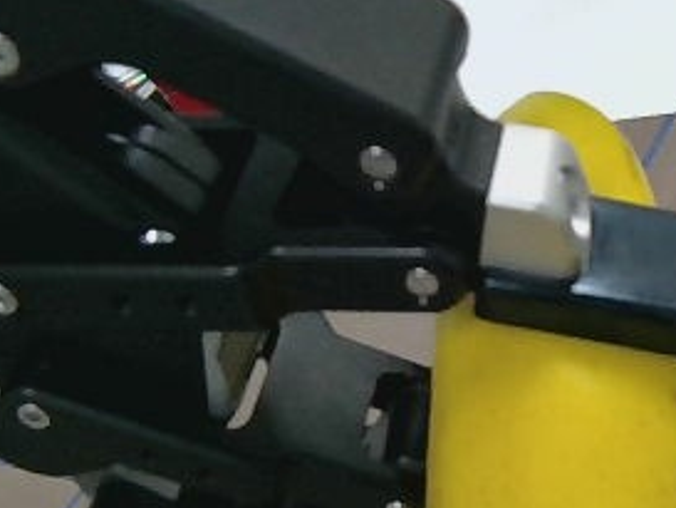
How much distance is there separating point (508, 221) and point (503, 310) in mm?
14

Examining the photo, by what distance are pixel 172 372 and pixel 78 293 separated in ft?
0.071

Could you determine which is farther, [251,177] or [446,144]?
[251,177]

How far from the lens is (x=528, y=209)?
0.155m

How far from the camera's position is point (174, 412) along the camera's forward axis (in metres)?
0.199

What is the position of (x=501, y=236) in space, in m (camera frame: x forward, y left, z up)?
(0.159, -0.023, 0.002)

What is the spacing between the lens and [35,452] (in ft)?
0.689

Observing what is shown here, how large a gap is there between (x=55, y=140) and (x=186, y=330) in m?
0.034

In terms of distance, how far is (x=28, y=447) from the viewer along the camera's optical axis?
209mm

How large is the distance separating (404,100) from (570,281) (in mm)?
36

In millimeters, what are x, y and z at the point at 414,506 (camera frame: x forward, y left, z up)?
(204, -14, -45)

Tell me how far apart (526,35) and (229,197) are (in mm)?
1243

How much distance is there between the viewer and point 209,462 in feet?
0.664

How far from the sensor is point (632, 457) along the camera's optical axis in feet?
0.489

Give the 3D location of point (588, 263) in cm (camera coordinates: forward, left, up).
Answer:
(16.2, -3.6, -0.1)

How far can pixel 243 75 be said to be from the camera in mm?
148

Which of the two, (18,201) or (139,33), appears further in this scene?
(18,201)

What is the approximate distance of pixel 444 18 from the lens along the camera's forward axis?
0.158m

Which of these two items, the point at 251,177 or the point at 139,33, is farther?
the point at 251,177

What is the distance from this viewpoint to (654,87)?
1.114 m

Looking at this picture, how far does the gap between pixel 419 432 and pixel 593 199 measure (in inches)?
2.39
